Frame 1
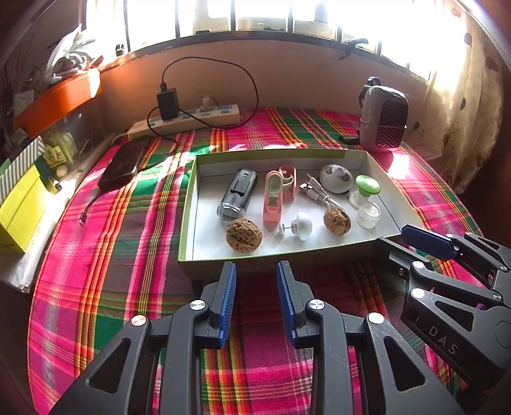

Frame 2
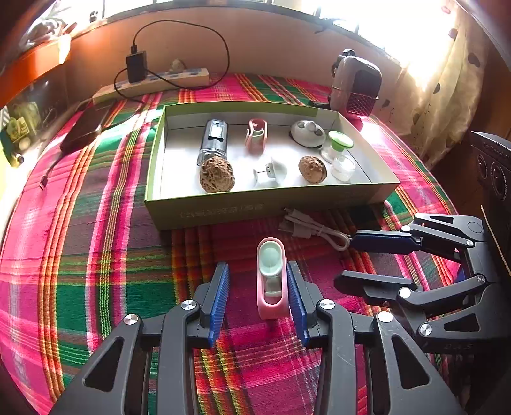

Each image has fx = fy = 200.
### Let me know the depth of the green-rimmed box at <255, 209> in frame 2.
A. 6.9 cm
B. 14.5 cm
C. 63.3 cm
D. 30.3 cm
B

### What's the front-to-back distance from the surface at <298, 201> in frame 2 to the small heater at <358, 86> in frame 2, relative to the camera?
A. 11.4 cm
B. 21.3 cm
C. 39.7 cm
A

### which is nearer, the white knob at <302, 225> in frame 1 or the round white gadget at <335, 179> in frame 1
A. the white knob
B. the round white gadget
A

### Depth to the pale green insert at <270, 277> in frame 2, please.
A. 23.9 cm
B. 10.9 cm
B

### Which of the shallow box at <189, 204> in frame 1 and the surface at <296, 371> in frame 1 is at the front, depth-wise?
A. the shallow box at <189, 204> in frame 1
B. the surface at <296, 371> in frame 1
B

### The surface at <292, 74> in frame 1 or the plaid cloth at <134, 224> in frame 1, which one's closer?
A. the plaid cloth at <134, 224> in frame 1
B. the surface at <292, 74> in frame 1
A

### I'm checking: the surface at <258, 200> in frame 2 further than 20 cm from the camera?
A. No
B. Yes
A

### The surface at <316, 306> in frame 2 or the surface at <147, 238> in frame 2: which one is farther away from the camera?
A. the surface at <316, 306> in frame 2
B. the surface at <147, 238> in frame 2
B

